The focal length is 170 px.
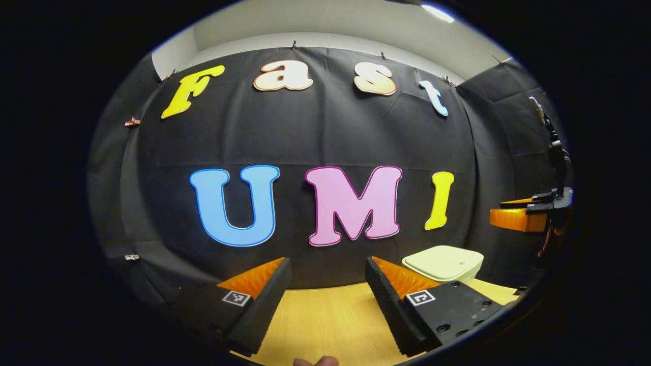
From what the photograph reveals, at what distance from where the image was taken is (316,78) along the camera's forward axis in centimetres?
41.8

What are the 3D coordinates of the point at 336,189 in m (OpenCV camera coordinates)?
(0.034, 0.009, 0.485)

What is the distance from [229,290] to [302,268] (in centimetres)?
53.3

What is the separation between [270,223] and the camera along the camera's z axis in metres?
0.464

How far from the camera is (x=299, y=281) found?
0.537 m

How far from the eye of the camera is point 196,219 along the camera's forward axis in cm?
41.6

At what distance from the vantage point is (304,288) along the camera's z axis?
21.73 inches

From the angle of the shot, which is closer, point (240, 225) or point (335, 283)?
point (240, 225)

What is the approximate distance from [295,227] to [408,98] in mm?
675

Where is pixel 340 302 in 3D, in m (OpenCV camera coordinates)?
(0.059, 0.516, 0.484)

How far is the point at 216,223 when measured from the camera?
1.394ft

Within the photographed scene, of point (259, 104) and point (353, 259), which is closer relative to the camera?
point (259, 104)

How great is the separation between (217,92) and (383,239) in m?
0.848

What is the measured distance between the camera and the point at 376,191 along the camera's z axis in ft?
1.644

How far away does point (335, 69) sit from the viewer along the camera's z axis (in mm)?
417

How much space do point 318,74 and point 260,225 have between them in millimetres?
584

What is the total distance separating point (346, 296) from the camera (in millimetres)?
523

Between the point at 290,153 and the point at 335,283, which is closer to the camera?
the point at 290,153

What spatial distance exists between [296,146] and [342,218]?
285 millimetres

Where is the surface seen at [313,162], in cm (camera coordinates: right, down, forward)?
(-3.4, -8.1, 46.0)

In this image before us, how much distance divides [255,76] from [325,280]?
891 mm
